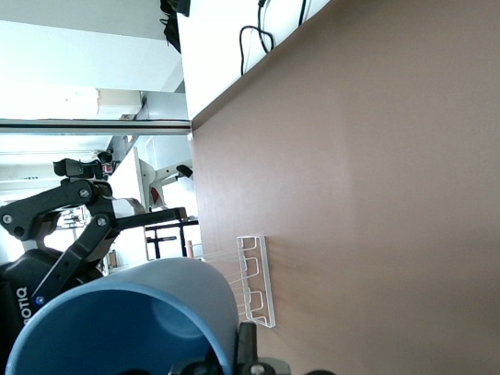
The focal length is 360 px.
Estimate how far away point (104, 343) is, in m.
0.17
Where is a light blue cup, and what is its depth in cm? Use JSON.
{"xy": [154, 315], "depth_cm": 20.3}
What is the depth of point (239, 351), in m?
0.13
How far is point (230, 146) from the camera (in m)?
1.00
